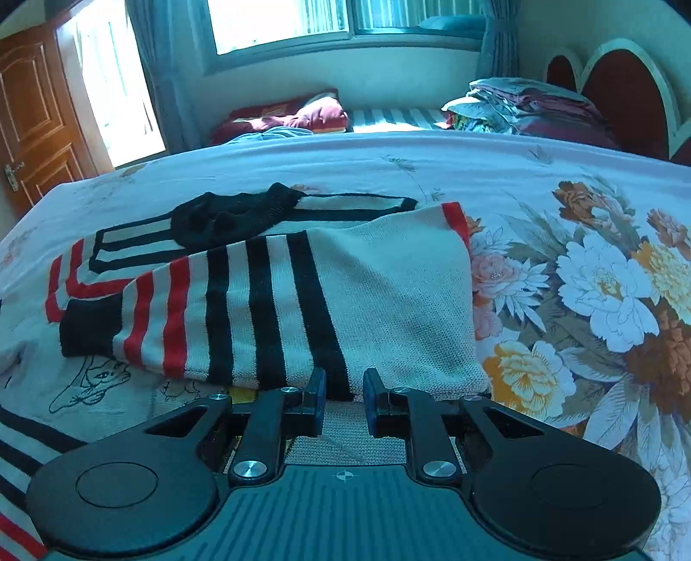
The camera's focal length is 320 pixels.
Please give distance of point (130, 93) from point (109, 209). Measure in cm. Round it. 368 centimetres
What's the depth of point (130, 93) in this frame? Measure in cm. Round it. 251 centimetres
What's the straight distance from point (298, 166) over to point (231, 208)? Measure in cm. Round it. 12 centimetres
what depth is point (231, 208) at
Measure in cm. Round it. 35 centimetres
